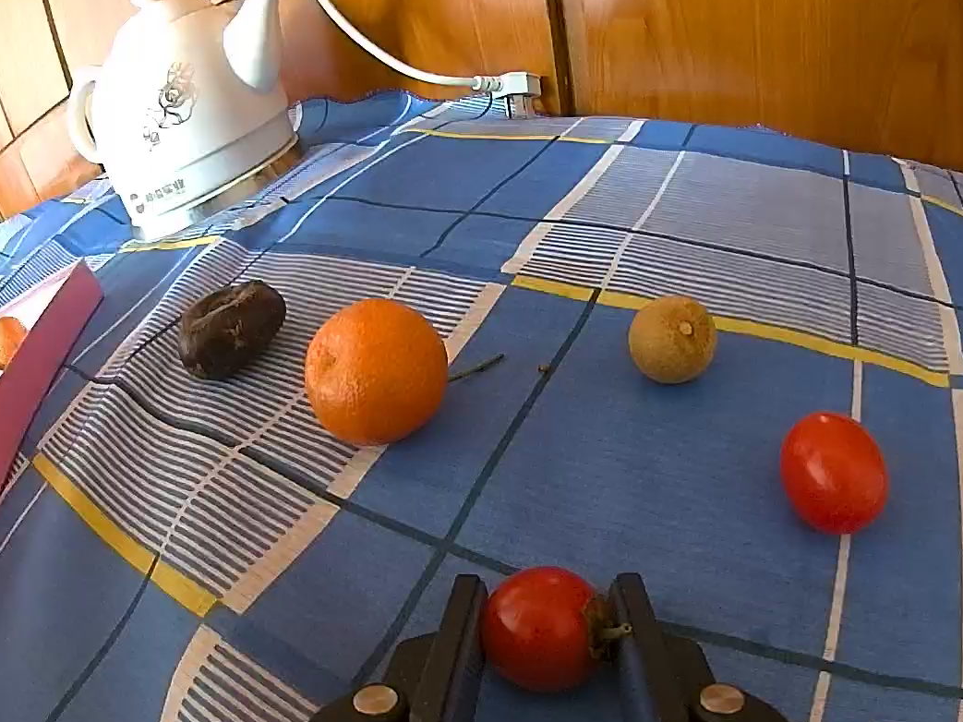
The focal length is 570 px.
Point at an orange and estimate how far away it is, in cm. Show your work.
Pixel: (376, 360)
Edges: (311, 403), (441, 338)
Size in the image = sqrt((441 - 311)^2 + (403 - 338)^2) = 145 px
Physical size ≈ 3.9 cm
Distance = focal length * physical size / size in the image = 570 * 3.9 / 145 = 15.3 cm
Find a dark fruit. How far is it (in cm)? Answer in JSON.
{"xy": [227, 327], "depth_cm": 17.3}
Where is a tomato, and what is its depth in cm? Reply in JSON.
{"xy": [833, 468], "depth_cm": 12.0}
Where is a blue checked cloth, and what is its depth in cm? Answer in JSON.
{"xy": [130, 597], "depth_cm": 12.6}
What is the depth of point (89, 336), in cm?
23.6
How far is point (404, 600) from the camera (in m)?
0.127
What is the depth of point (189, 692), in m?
0.107
